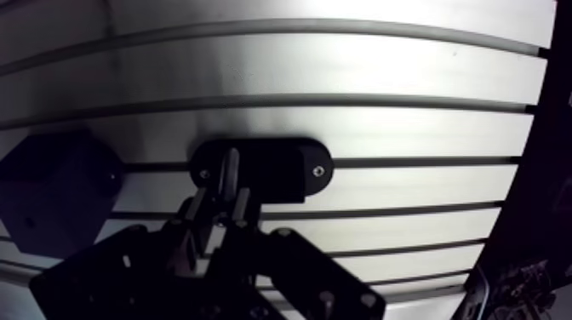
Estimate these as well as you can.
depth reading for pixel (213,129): 224mm
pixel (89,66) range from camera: 194mm
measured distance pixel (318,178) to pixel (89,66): 185mm
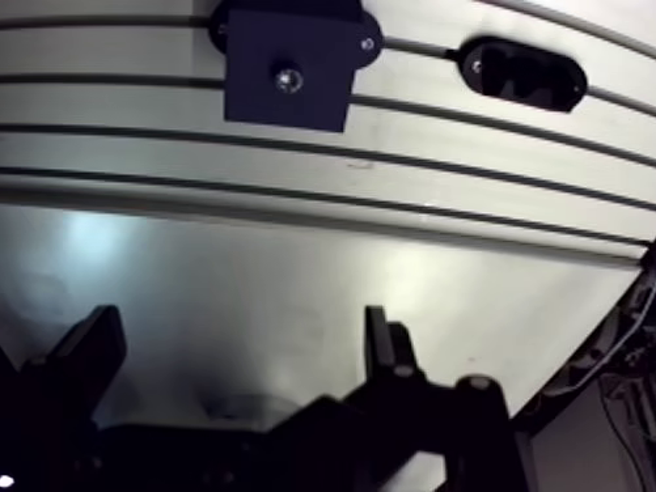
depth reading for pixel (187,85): 355mm
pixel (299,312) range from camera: 532mm
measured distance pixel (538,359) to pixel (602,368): 1921mm
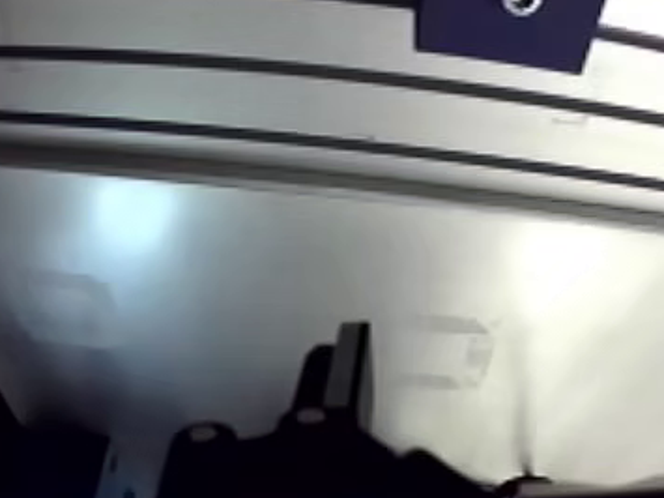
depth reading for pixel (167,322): 554mm
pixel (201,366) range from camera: 593mm
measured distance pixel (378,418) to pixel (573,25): 437mm
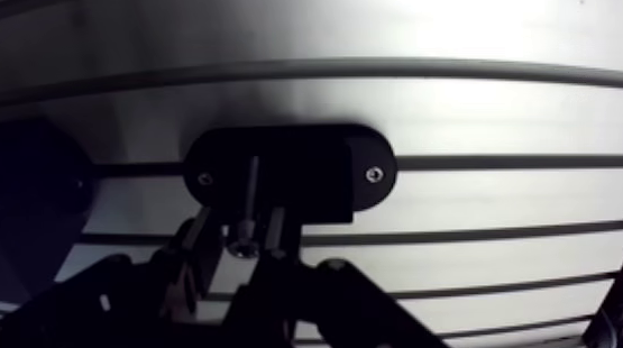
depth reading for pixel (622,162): 207mm
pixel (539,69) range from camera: 184mm
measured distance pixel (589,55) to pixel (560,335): 237mm
